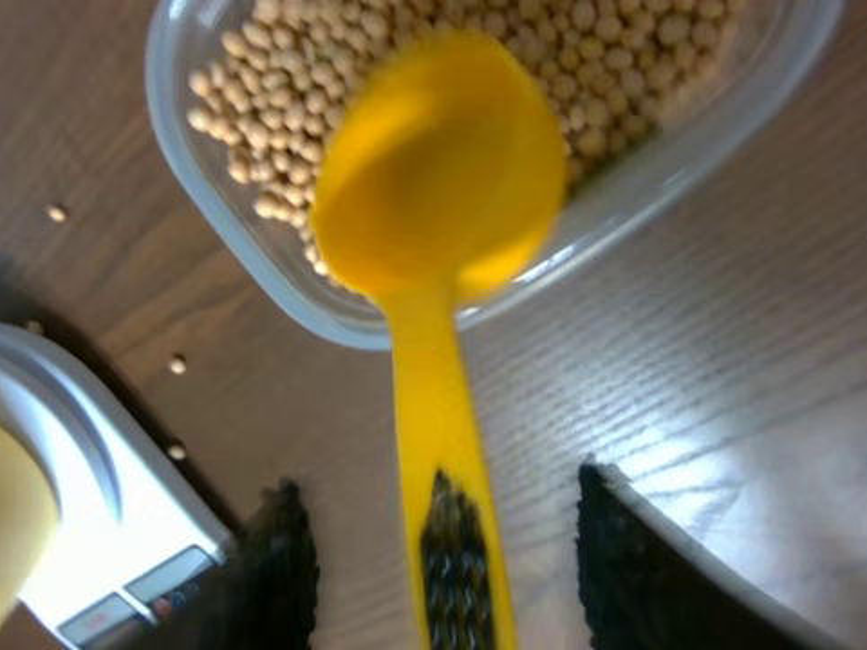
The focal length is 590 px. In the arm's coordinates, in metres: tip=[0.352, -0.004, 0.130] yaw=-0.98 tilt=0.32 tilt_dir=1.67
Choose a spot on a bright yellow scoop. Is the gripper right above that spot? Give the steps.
Bright yellow scoop: pixel (457, 217)
Spot straight below the gripper: (531, 315)
Gap right in the image ≈ -0.003 m
Gap up in the image ≈ 0.048 m
Image right, in the arm's axes = (cos(yaw), sin(yaw)) = (cos(-0.98), sin(-0.98)) = (0.557, -0.830)
Image up, in the arm's axes = (-sin(yaw), cos(yaw)) = (0.830, 0.557)
Move = gap right · image right + gap up · image up = -0.003 · (0.557, -0.830) + 0.048 · (0.830, 0.557) = (0.038, 0.029) m
New position = tip + move = (0.352, -0.004) + (0.038, 0.029) = (0.390, 0.025) m
Length of the move = √(0.038² + 0.029²) = 0.048 m
Lined up (within 0.02 m)? 0.048 ≥ 0.02, so no
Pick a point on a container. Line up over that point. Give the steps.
Container: pixel (786, 26)
Spot straight below the gripper: (531, 315)
Gap right in the image ≈ 0.057 m
Gap up in the image ≈ 0.085 m
Image right, in the arm's axes = (cos(yaw), sin(yaw)) = (cos(-0.98), sin(-0.98)) = (0.557, -0.830)
Image up, in the arm's axes = (-sin(yaw), cos(yaw)) = (0.830, 0.557)
Move = gap right · image right + gap up · image up = 0.057 · (0.557, -0.830) + 0.085 · (0.830, 0.557) = (0.102, 0.000) m
New position = tip + move = (0.352, -0.004) + (0.102, 0.000) = (0.454, -0.004) m
Length of the move = √(0.102² + 0.000²) = 0.102 m
Already lined up (within 0.02 m)? 0.102 ≥ 0.02, so no
